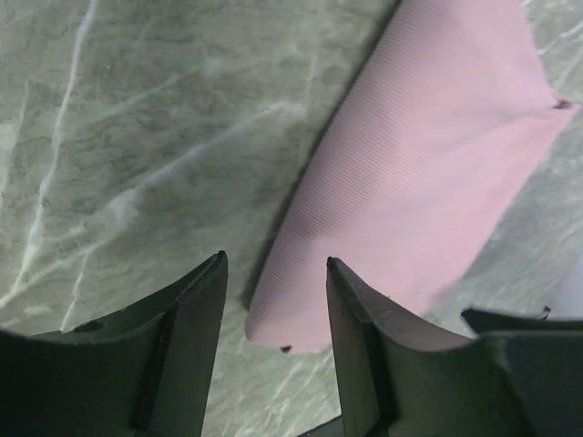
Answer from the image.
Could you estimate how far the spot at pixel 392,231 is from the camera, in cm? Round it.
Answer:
20 cm
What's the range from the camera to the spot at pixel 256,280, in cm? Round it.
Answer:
21 cm
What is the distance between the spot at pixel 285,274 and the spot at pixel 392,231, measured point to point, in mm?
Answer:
69 mm
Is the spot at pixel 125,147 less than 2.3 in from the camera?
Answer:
no
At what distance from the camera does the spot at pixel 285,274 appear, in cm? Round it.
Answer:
18 cm
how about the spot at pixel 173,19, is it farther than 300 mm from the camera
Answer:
no
